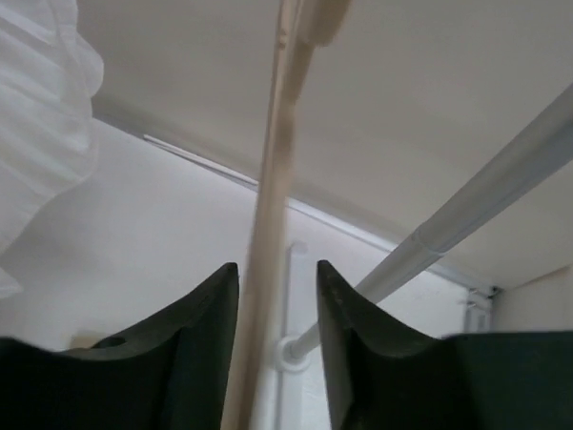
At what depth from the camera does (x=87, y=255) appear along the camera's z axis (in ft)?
1.946

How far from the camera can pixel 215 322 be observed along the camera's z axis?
0.103 meters

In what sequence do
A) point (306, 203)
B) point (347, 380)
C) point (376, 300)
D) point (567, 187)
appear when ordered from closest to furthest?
point (347, 380), point (376, 300), point (567, 187), point (306, 203)

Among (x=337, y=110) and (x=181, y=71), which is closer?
(x=337, y=110)

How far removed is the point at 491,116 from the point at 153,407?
514 millimetres

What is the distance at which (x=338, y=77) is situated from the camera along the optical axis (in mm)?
503

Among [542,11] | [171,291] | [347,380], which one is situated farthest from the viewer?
[171,291]

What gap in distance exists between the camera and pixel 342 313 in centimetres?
9.1

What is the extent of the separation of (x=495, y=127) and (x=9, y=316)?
2.318ft

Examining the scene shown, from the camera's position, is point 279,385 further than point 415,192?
No

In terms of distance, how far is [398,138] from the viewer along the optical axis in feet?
1.791

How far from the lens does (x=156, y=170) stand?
69.7 centimetres

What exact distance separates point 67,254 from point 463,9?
2.050 feet

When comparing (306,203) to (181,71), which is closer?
(181,71)

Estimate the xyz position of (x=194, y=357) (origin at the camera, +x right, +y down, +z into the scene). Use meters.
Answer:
(-0.020, 0.031, 0.081)

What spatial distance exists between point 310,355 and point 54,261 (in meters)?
0.417

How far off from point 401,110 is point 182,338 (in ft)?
1.615

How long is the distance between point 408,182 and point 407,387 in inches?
23.40

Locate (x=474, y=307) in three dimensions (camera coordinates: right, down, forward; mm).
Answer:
(362, 178, 714)

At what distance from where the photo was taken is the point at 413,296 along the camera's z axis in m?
0.689

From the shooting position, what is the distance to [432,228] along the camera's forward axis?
0.194 meters

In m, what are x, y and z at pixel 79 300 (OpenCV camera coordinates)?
(-0.308, 0.128, 0.558)

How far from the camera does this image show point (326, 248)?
0.697 m
